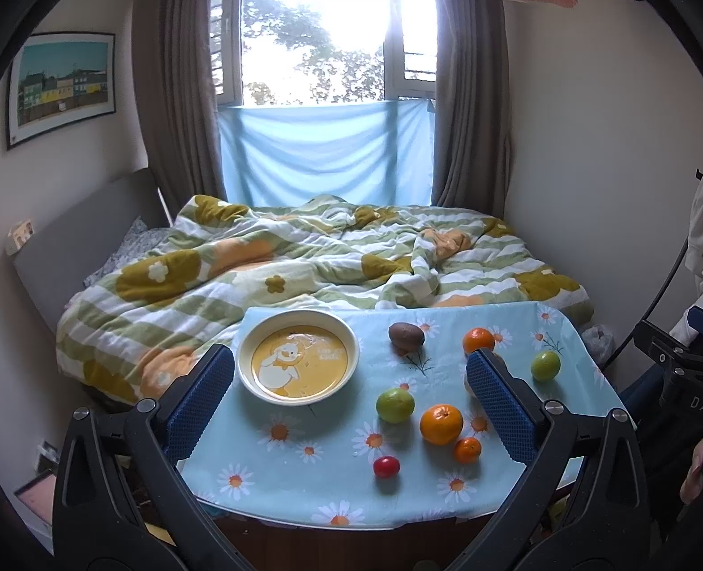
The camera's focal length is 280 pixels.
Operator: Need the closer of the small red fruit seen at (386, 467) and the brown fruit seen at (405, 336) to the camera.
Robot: the small red fruit
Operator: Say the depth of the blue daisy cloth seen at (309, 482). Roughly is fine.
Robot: around 28 cm
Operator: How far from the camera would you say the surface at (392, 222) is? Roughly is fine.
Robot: around 125 cm
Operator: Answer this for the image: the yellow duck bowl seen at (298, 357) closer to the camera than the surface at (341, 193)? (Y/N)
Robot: Y
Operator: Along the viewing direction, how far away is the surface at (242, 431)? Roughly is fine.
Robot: around 34 cm
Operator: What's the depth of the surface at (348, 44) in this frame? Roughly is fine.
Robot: around 113 cm
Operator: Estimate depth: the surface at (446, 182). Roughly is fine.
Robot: around 147 cm
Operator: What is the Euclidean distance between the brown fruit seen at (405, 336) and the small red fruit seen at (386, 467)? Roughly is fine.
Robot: around 22 cm
